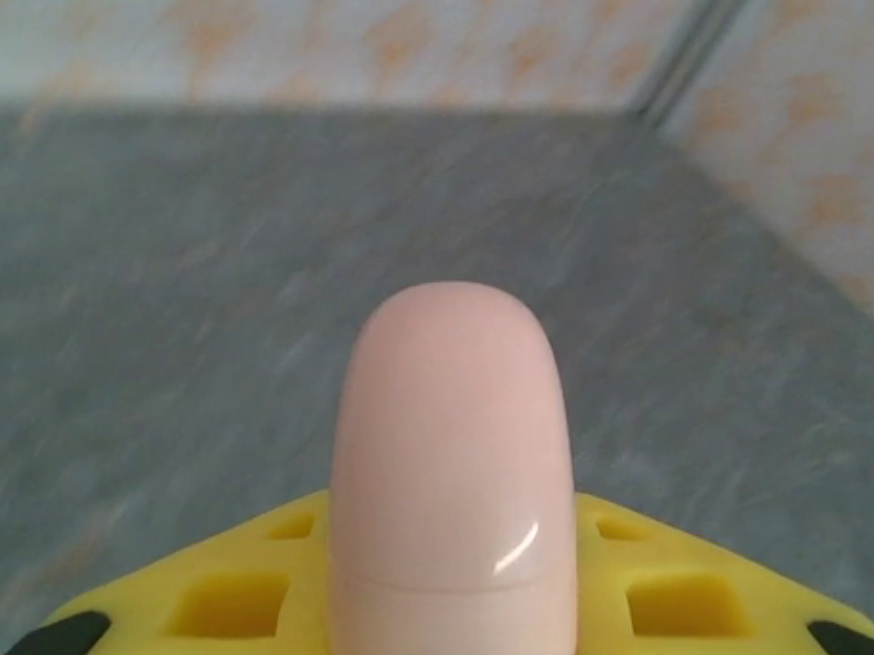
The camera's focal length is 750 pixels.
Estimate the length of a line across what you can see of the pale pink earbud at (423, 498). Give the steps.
True size ≈ 1.9 cm
Edges: (331, 498), (573, 498)
Size in the image = 573 − 331 = 242 px
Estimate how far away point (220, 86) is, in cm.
49.3
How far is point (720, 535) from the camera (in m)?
0.351
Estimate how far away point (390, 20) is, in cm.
53.5
